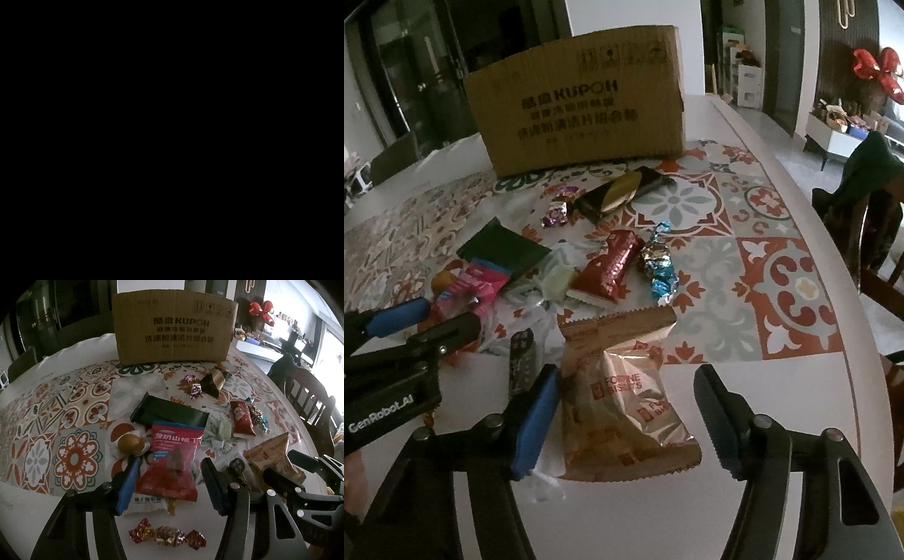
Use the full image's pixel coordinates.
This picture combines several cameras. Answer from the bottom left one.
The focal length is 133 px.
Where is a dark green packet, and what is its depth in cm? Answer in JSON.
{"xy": [167, 413], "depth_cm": 16.0}
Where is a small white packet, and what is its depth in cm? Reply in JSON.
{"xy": [148, 504], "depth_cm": 10.3}
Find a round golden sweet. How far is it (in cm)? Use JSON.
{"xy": [130, 444], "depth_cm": 13.2}
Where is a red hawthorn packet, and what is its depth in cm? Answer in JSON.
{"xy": [172, 463], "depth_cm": 11.4}
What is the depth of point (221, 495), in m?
0.068
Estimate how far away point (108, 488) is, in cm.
6.9
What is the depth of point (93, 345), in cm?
34.0
